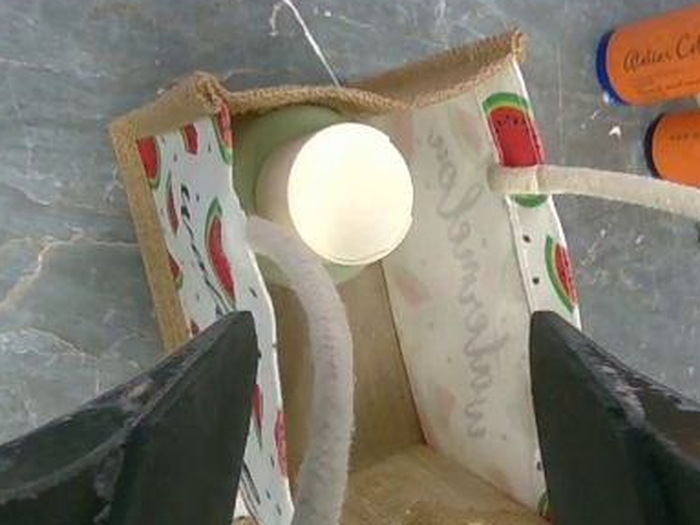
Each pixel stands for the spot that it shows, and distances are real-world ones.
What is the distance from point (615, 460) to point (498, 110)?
0.212m

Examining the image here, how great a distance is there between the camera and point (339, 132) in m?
0.231

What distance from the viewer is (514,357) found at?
32.5 cm

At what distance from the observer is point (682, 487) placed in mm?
69

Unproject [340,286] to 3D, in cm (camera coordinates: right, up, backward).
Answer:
(-0.5, -1.3, -39.8)

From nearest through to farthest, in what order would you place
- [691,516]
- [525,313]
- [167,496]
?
[691,516]
[167,496]
[525,313]

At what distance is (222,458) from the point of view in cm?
12.4

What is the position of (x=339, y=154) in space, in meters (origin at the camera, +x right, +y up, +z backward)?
(-0.003, 0.035, -0.231)

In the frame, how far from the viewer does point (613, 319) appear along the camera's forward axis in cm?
49.9

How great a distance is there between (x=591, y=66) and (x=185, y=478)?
1.485 ft

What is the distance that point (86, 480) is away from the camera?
2.92 inches

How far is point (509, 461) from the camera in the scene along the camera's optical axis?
331 millimetres

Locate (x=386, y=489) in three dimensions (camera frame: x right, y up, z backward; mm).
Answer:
(17, -104, -331)

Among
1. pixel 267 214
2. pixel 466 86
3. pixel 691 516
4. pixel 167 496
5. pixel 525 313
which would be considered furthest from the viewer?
pixel 525 313

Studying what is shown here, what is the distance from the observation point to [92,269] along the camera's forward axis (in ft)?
1.151

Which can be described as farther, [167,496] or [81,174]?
[81,174]

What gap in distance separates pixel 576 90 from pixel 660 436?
0.432m

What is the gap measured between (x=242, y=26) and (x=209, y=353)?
0.291 m

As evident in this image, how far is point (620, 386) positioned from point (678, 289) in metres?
0.476

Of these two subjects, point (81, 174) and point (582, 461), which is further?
point (81, 174)

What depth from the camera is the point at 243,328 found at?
14.1cm

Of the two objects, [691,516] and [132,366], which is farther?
[132,366]

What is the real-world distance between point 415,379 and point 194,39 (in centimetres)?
21.7
